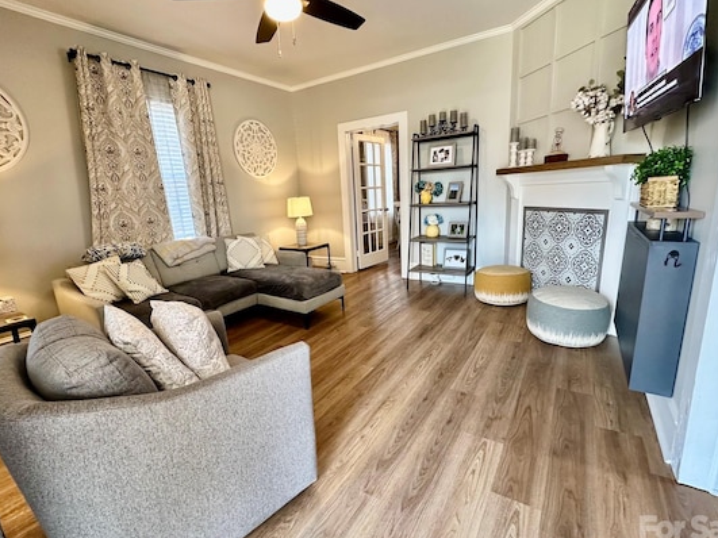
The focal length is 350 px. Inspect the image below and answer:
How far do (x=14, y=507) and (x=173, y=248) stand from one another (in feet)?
7.30

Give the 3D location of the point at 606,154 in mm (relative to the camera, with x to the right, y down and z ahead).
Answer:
(1896, -878, 2741)

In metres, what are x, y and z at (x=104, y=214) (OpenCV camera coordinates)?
(-2.29, -0.49, 3.01)

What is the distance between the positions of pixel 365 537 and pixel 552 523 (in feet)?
2.24

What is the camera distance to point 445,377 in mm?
2281

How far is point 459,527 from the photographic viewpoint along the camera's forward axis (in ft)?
4.20

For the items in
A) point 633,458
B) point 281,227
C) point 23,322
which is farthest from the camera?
point 281,227

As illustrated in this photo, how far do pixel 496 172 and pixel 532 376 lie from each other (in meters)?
2.15

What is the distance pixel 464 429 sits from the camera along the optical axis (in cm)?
180

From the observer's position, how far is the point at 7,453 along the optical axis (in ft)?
2.73

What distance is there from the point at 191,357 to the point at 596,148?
3126 millimetres

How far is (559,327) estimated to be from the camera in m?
2.57

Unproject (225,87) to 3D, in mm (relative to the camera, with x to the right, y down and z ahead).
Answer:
(-1619, -2179, 4089)

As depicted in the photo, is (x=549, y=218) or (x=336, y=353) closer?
(x=336, y=353)

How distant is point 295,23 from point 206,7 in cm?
77

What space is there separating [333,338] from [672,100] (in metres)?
2.51

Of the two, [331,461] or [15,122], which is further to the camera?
[15,122]

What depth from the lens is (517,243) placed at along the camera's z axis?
146 inches

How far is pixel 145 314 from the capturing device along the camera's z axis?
95.4 inches

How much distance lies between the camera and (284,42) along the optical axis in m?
3.53

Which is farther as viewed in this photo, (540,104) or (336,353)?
(540,104)

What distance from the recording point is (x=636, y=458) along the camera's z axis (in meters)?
1.58

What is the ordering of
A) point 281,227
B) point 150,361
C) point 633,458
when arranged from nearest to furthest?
point 150,361 < point 633,458 < point 281,227
